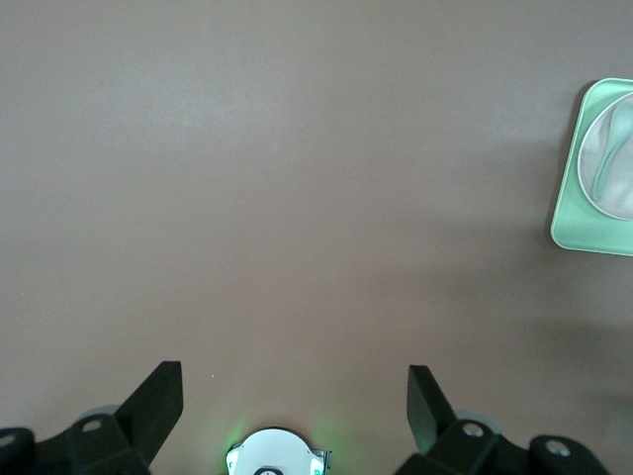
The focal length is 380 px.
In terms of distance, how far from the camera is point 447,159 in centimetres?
61.1

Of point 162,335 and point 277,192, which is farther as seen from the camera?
point 162,335

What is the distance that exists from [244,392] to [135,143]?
18.72 inches

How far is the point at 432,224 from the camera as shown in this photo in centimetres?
63.3

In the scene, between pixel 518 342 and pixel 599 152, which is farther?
pixel 518 342

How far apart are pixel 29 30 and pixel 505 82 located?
0.735 m

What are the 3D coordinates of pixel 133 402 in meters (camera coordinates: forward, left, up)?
(0.118, 0.058, -0.050)

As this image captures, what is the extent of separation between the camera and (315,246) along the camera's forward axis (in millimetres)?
646

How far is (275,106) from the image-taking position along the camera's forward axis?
0.600 metres

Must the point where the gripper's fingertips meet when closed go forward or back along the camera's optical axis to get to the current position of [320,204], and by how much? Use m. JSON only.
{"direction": "forward", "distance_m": 0.467}

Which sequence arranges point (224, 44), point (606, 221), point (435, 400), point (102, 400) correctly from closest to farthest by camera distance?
point (435, 400)
point (224, 44)
point (606, 221)
point (102, 400)

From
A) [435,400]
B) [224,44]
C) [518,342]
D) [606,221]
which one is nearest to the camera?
[435,400]

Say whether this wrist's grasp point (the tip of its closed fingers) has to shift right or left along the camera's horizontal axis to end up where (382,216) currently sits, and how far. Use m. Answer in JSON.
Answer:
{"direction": "right", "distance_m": 0.113}

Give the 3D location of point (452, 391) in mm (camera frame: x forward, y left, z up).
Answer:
(698, -243, -274)

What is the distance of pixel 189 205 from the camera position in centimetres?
63.7

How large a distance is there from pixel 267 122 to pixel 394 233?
27.2 centimetres

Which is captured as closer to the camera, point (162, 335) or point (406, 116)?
point (406, 116)

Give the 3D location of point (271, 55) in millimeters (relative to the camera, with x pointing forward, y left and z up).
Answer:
(584, 74, 285)

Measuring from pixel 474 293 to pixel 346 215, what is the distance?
25.9cm

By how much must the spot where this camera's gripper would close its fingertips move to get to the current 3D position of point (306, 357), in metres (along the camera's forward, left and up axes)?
(0.526, 0.014, -0.147)

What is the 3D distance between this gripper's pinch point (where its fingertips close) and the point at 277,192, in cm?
48.9

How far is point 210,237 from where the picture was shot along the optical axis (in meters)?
0.648

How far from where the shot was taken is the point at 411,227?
63.5cm

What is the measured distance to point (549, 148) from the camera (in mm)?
603

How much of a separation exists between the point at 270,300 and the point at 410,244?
0.258 meters

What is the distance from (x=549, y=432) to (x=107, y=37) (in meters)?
1.020

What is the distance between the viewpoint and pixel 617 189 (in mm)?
600
